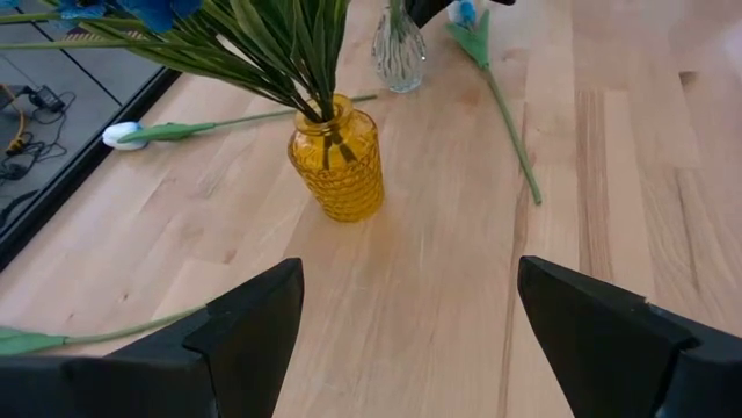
### To push the green stem near [522, 152] aside, should the gripper travel along the left or right part of the frame?
a. left
b. right
b

### If the green stem near [522, 152] drifted to the left in the image, would it gain clearance from the broad green leaf near [19, 341]?
a. yes
b. no
b

